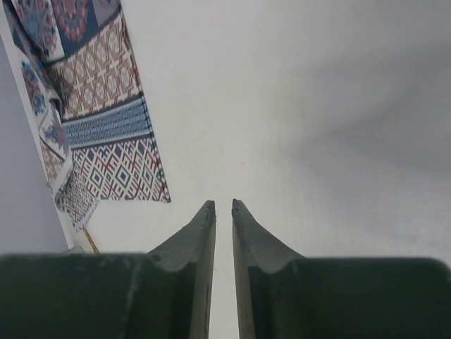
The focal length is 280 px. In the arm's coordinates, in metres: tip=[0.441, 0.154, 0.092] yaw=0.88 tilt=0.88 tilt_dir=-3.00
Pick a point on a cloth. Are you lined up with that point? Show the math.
Cloth: at (99, 148)
Where the gripper would land if lowered straight down: (292, 171)
Offset right in the image ≈ -0.320 m
Offset up in the image ≈ -0.036 m (as if seen from straight overhead; perspective puts the point's pixel above the landing spot)
Image right, in the arm's axes = (cos(yaw), sin(yaw)) = (cos(0.88), sin(0.88)) = (0.637, 0.771)
Image up, in the arm's axes = (-sin(yaw), cos(yaw)) = (-0.771, 0.637)
Move = offset right × image right + offset up × image up = -0.320 × (0.637, 0.771) + (-0.036) × (-0.771, 0.637) = (-0.176, -0.270) m
Target = tip + move = (0.441, 0.154) + (-0.176, -0.270) = (0.265, -0.116) m
Length of the move = √((-0.176)² + (-0.270)²) = 0.322 m
Lined up (within 0.02 m)? 0.322 ≥ 0.02, so no
